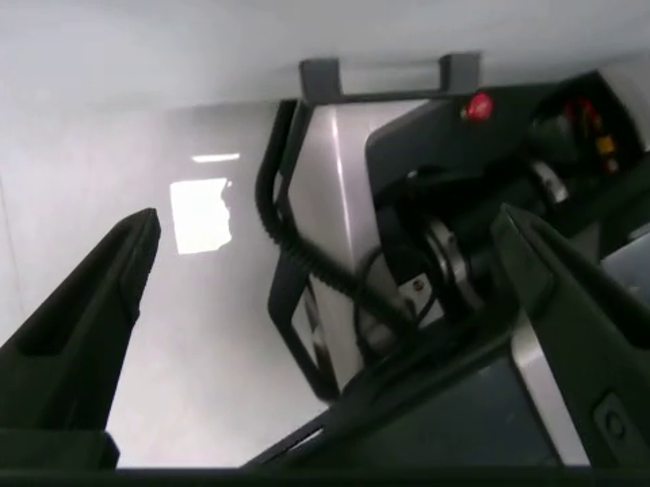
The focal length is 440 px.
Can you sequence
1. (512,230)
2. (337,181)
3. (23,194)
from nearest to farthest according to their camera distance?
(512,230), (337,181), (23,194)

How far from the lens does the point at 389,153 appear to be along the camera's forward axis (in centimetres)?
45.5

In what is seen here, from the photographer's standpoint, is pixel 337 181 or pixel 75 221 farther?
pixel 75 221

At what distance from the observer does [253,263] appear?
2.155 feet

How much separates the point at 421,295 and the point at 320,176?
0.575 feet

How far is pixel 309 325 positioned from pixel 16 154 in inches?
18.33

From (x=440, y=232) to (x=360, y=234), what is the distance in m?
0.127

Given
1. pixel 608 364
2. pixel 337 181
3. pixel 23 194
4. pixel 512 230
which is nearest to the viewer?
pixel 608 364

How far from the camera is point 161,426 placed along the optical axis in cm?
70.8

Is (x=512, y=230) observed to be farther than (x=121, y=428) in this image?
No

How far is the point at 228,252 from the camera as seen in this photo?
65.2cm

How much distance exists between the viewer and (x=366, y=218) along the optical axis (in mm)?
444

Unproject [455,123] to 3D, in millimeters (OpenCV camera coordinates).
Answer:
(137, -126, 475)

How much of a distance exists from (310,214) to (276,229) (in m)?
0.043

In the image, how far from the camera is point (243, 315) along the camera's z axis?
26.63 inches

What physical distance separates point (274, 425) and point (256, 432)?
0.032m

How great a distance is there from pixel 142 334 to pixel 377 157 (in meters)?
0.442

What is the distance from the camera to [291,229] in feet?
1.619

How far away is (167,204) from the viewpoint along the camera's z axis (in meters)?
0.632

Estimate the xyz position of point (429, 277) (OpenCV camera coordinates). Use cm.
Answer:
(11.8, 3.9, 50.6)

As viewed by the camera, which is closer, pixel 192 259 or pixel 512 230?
pixel 512 230

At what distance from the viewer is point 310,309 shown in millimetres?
548

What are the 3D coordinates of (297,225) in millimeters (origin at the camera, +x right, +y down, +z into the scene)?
(-31, -20, 496)
